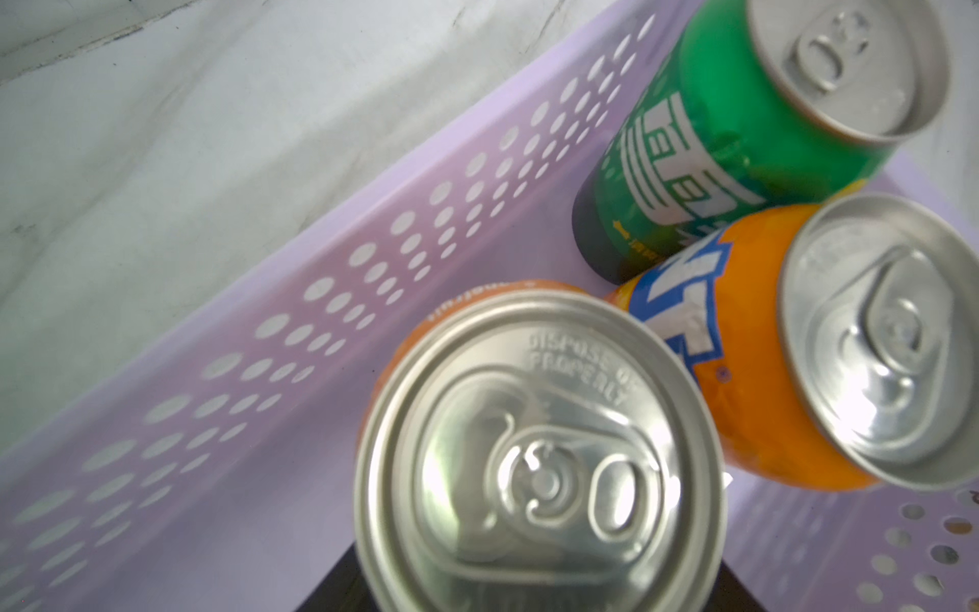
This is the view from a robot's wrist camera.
Prompt: Operator check: the silver can at <878, 287> left or right of TCP?
Response: right

Prompt: Would the hand remain short of the green can at <790, 90> following a 0.051 m forward move along its axis? True or false?
Response: False

Prompt: Fingertips to the lilac basket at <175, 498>: how far? (Unit: m) Just the number.
Response: 0.129

Prompt: For alignment with the green can at <790, 90>, how should the TCP move across and up or down in its own frame? (Unit: m) Just the number. Use signs: + is right and up.
Response: 0.060, 0.094

Prompt: distance from camera to the silver can at <878, 287>? (Unit: m) Just the number.
Response: 0.068

